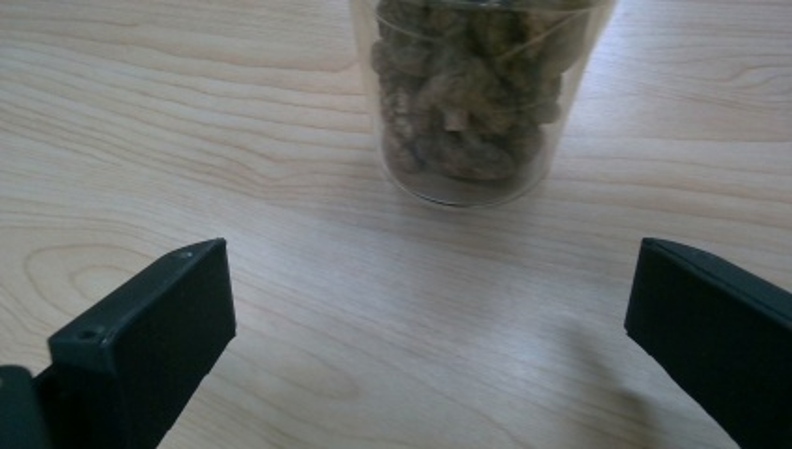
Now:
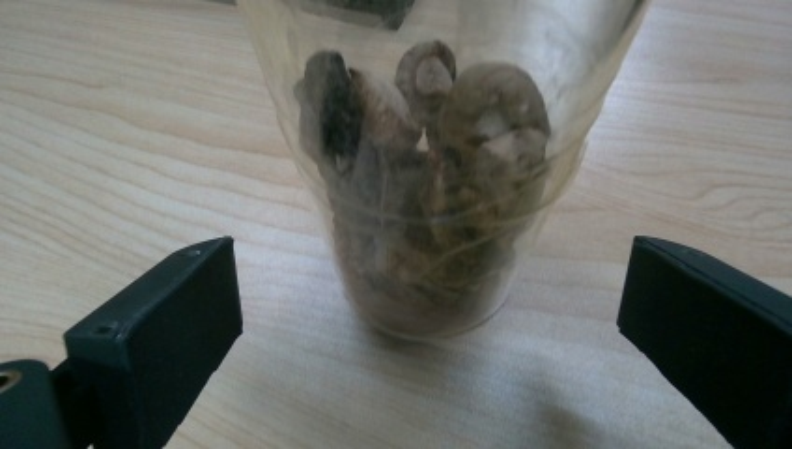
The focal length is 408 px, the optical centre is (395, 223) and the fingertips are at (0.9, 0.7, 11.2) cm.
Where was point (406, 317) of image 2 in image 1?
[450, 190]
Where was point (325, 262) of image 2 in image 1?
[368, 153]
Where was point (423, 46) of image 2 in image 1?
out of view
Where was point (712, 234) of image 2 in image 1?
[748, 108]
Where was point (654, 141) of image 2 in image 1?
[683, 34]
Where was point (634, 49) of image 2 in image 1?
out of view
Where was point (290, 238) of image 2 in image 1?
[331, 135]
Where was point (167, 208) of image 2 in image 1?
[209, 119]
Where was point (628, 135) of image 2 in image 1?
[655, 31]
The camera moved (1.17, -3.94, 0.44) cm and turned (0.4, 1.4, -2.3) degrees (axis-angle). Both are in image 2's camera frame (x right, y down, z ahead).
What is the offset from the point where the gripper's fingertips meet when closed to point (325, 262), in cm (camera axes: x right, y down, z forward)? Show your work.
Match in image 1: (368, 153)
Lens distortion: small
Without the rotation = (368, 153) rotated by (-0.4, -1.4, 2.3) degrees = (361, 155)
Disparity in y = 155 - 262 = -107 px
Pixels from centre = 155 - 223 = -68 px
Depth = (focal length · move down - pixels from centre · move ahead) / disparity = (408 · (-3.94) - (-68) · 0.44) / (-107) = (-1607.52 - (-29.92)) / (-107) = -1577.6 / (-107) = 14.7 cm
Right of the camera = (x - centre x) · depth / focal length = (325 - 395) · 14.7 / 408 = -2.5 cm
Down from the camera = (y - centre y) · depth / focal length = (262 - 223) · 14.7 / 408 = 1.4 cm
Offset = (right, down, depth) - fingertips = (-2.5, 1.4, 14.7) - (0.9, 0.7, 11.2) = (-3.4, 0.7, 3.5) cm
Between the fingers? no
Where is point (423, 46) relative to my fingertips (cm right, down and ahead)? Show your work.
Match in image 1: out of view, so can't triangulate
Depth by eye ≈ 9.1 cm
Right of the camera = (x - centre x) · depth / focal length = (423 - 395) · 9.1 / 408 = 0.6 cm
Down from the camera = (y - centre y) · depth / focal length = (46 - 223) · 9.1 / 408 = -3.9 cm
Offset = (right, down, depth) - fingertips = (0.6, -3.9, 9.1) - (0.9, 0.7, 11.2) = (-0.3, -4.6, -2.1) cm
Between the fingers? no
